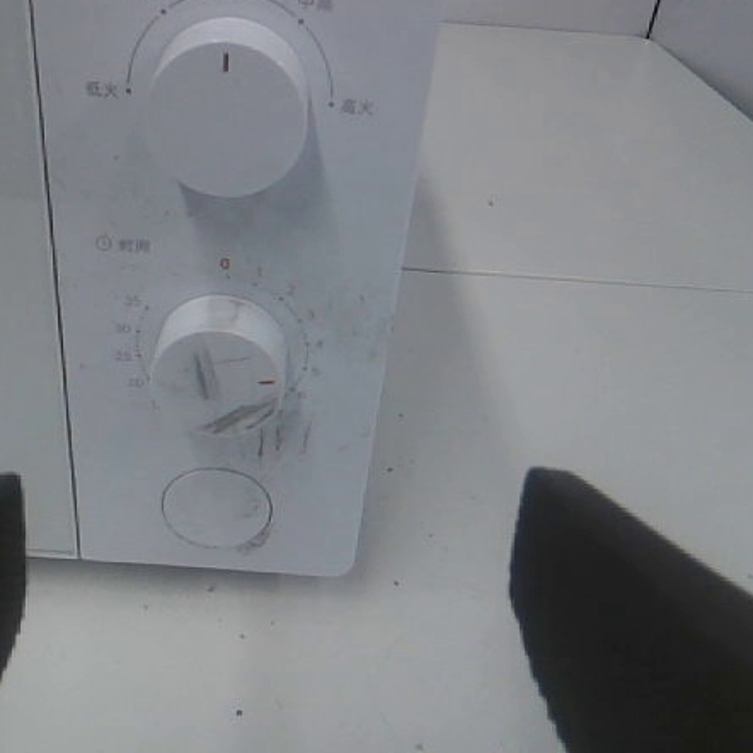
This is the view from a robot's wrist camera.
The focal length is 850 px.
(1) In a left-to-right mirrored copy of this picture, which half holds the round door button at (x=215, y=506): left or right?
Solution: right
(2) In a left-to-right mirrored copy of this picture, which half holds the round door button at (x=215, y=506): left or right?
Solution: right
